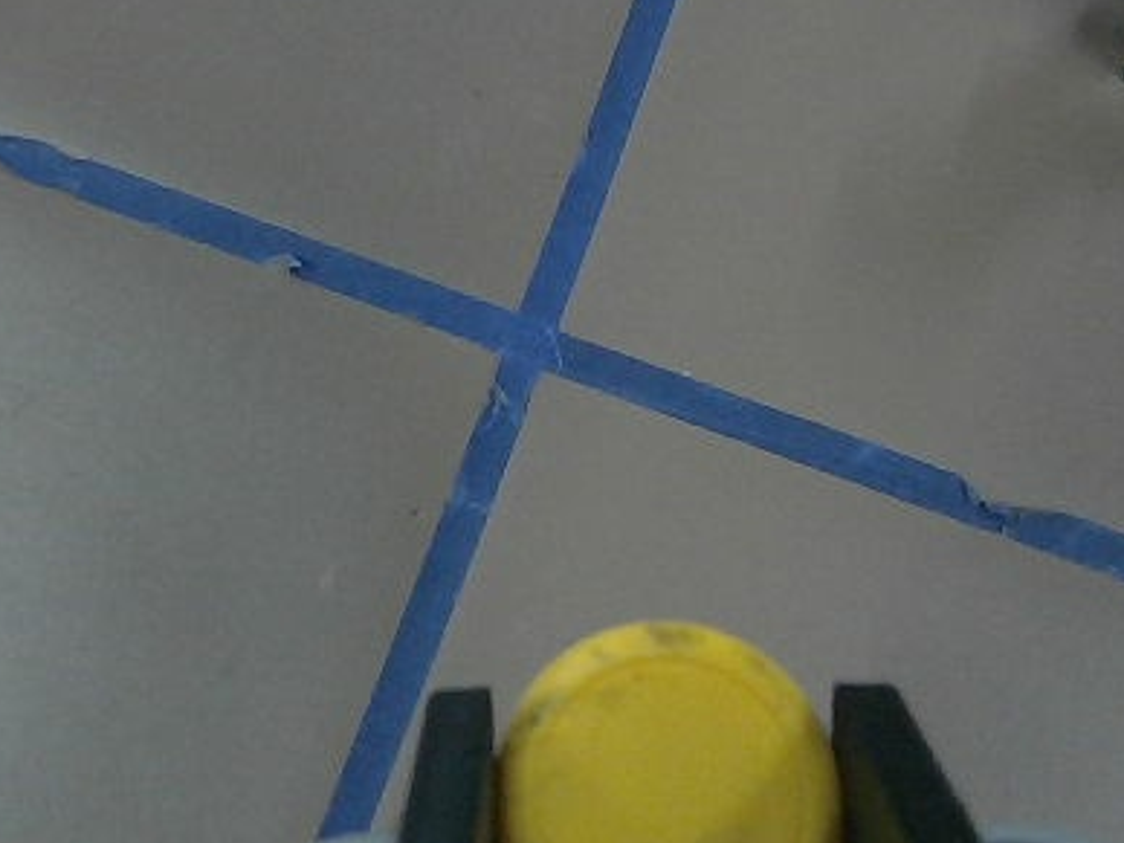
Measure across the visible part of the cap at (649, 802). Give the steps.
Actual size ≈ 3.6 cm
Edges: (499, 802), (838, 802)
Size in the image = 838 - 499 = 339 px
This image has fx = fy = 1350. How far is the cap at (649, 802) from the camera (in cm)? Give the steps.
Depth = focal length × actual size / size in the image = 1350 × 3.6 / 339 = 14.3 cm
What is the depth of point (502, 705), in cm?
29.7
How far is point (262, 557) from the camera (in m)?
0.303
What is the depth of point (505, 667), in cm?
29.8
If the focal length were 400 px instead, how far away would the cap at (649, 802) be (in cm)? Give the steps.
Depth = focal length × actual size / size in the image = 400 × 3.6 / 339 = 4.2 cm
